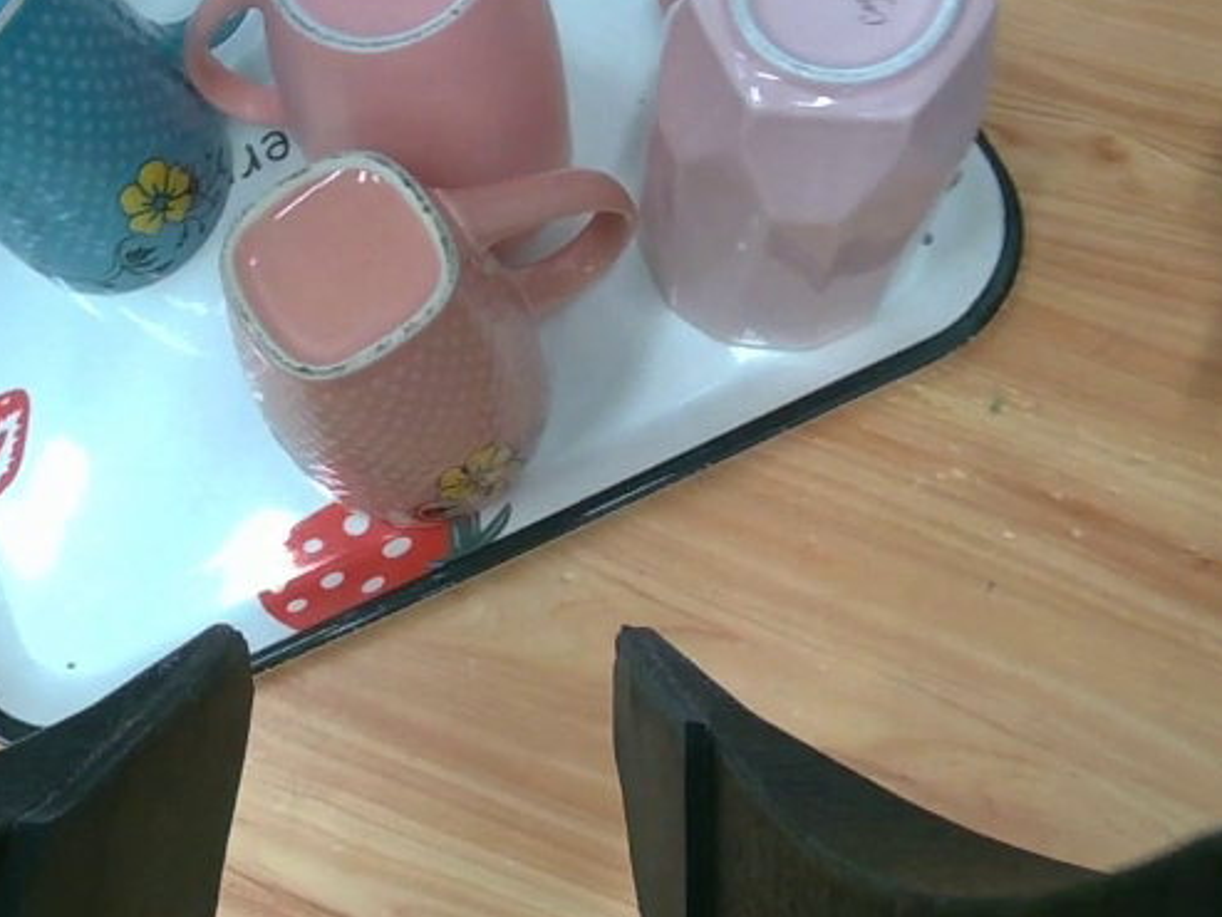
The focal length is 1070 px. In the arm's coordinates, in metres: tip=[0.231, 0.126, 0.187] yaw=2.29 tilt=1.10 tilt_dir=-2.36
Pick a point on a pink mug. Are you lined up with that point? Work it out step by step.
Pink mug: at (405, 11)
Where the gripper would land, going straight down: (522, 710)
Offset right in the image ≈ -0.019 m
Offset up in the image ≈ 0.153 m
Image right, in the arm's axes = (cos(yaw), sin(yaw)) = (cos(2.29), sin(2.29)) = (-0.659, 0.752)
Image up, in the arm's axes = (-sin(yaw), cos(yaw)) = (-0.752, -0.659)
Move = offset right × image right + offset up × image up = -0.019 × (-0.659, 0.752) + 0.153 × (-0.752, -0.659) = (-0.103, -0.115) m
Goal = tip + move = (0.231, 0.126) + (-0.103, -0.115) = (0.128, 0.011) m
Length of the move = √((-0.103)² + (-0.115)²) = 0.154 m
Lined up (within 0.02 m)? 0.154 ≥ 0.02, so no
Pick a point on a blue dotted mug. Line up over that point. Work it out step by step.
Blue dotted mug: at (45, 105)
Where the gripper would land, going straight down: (522, 710)
Offset right in the image ≈ -0.118 m
Offset up in the image ≈ 0.151 m
Image right, in the arm's axes = (cos(yaw), sin(yaw)) = (cos(2.29), sin(2.29)) = (-0.659, 0.752)
Image up, in the arm's axes = (-sin(yaw), cos(yaw)) = (-0.752, -0.659)
Move = offset right × image right + offset up × image up = -0.118 × (-0.659, 0.752) + 0.151 × (-0.752, -0.659) = (-0.036, -0.188) m
Goal = tip + move = (0.231, 0.126) + (-0.036, -0.188) = (0.195, -0.062) m
Length of the move = √((-0.036)² + (-0.188)²) = 0.191 m
Lined up already (within 0.02 m)? 0.191 ≥ 0.02, so no
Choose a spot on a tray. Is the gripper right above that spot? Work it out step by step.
Tray: at (135, 526)
Where the gripper would land, going straight down: (522, 710)
Offset right in the image ≈ -0.124 m
Offset up in the image ≈ 0.058 m
Image right, in the arm's axes = (cos(yaw), sin(yaw)) = (cos(2.29), sin(2.29)) = (-0.659, 0.752)
Image up, in the arm's axes = (-sin(yaw), cos(yaw)) = (-0.752, -0.659)
Move = offset right × image right + offset up × image up = -0.124 × (-0.659, 0.752) + 0.058 × (-0.752, -0.659) = (0.038, -0.131) m
Goal = tip + move = (0.231, 0.126) + (0.038, -0.131) = (0.269, -0.005) m
Length of the move = √(0.038² + (-0.131)²) = 0.136 m
Lined up (within 0.02 m)? 0.136 ≥ 0.02, so no
